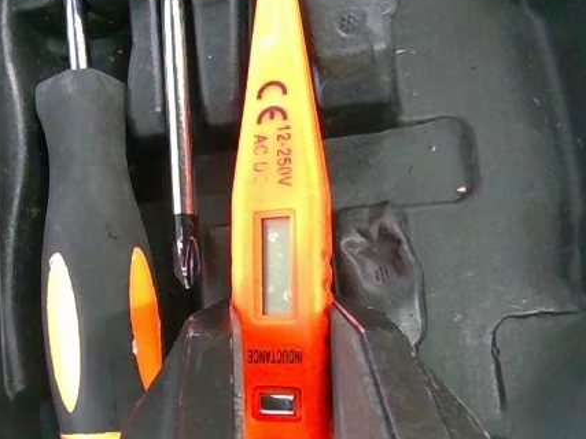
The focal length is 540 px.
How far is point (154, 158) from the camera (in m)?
0.12
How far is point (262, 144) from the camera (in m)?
0.10
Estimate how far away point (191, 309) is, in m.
0.11
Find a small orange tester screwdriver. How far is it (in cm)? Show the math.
Pixel: (279, 218)
Edge pixels: (232, 247), (331, 246)
Size in pixels = √((331 - 232)² + (247 - 246)²) = 99 px
Real size ≈ 1.7 cm
Distance = focal length · real size / size in pixels = 540 · 1.7 / 99 = 9.3 cm
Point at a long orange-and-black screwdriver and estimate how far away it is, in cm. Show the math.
Pixel: (94, 328)
Edge pixels: (46, 219), (139, 211)
Size in pixels = √((139 - 46)² + (219 - 211)²) = 93 px
Real size ≈ 1.8 cm
Distance = focal length · real size / size in pixels = 540 · 1.8 / 93 = 10.5 cm
